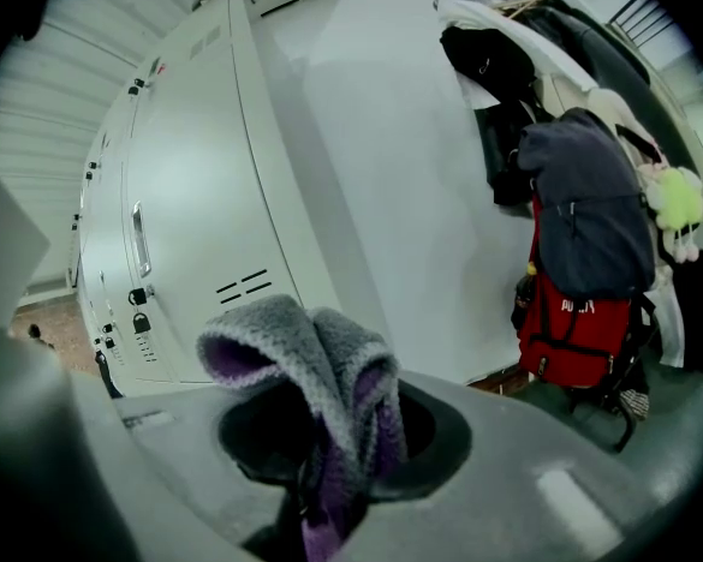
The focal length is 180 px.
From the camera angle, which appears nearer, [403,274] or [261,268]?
[261,268]

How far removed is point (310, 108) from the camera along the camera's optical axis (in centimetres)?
50.5

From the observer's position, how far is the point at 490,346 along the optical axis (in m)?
0.567

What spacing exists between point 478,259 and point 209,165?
0.685 m

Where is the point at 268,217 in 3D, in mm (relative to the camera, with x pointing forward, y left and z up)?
(132, 66, 50)

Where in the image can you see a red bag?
(582,333)

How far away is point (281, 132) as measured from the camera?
0.390ft

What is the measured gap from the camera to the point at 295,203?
0.127 m

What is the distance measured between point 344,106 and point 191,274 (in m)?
0.720

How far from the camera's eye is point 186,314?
0.548ft

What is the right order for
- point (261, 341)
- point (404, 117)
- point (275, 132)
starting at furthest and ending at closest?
point (404, 117), point (275, 132), point (261, 341)

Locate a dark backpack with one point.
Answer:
(582, 243)

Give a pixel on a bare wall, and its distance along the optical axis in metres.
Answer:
[407,204], 0.528 metres

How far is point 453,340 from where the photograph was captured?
580mm

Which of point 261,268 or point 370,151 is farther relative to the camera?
point 370,151

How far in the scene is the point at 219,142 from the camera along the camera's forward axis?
12.4cm

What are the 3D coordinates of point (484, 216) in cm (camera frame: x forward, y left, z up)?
(49.9, -44.0, 20.7)

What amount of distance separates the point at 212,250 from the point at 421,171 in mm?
598

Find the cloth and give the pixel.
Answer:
(322, 360)

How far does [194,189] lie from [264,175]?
9.2 centimetres

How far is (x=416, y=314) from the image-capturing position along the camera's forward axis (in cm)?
58.2
